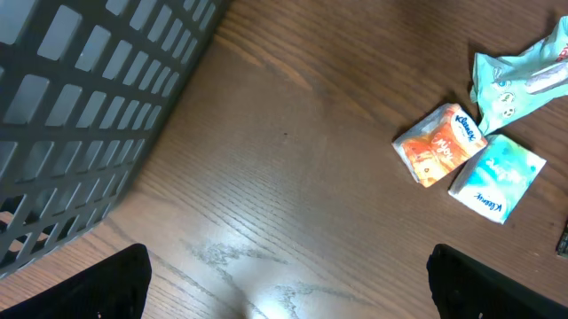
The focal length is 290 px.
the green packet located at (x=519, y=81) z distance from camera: 261 mm.
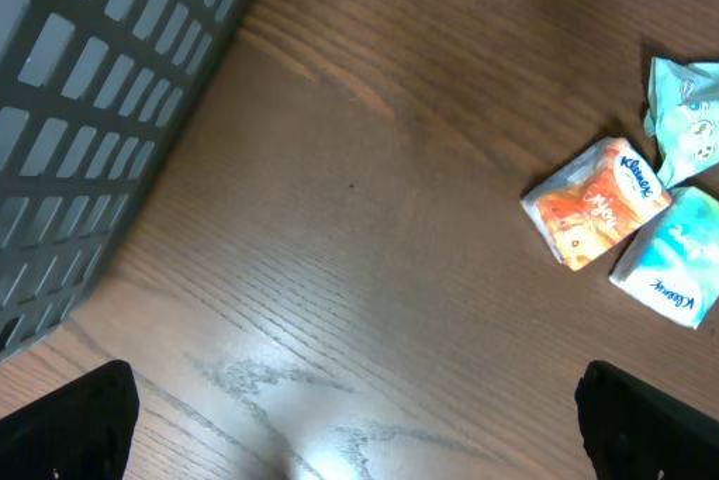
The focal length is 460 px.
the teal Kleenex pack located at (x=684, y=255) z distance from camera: 272 mm.
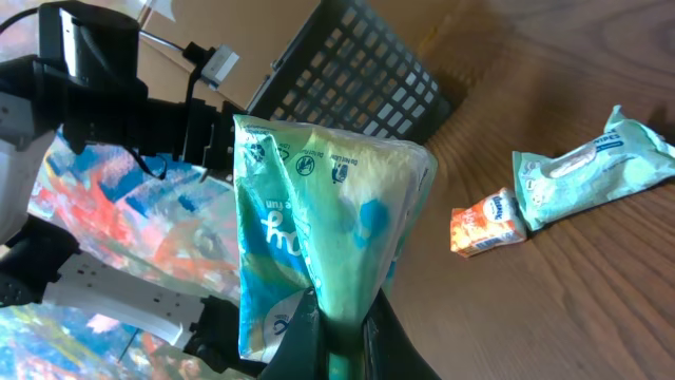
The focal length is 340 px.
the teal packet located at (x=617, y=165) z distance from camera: 261 mm.
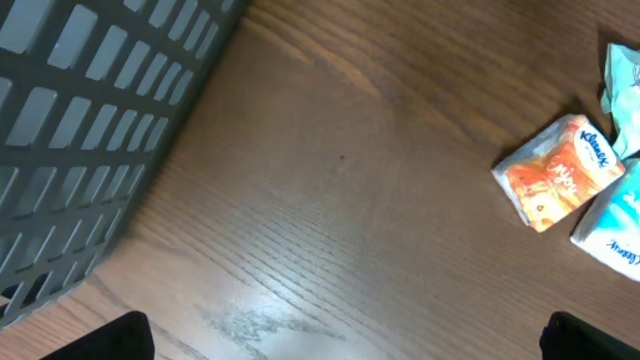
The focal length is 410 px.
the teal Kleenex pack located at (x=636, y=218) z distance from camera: 272 mm.
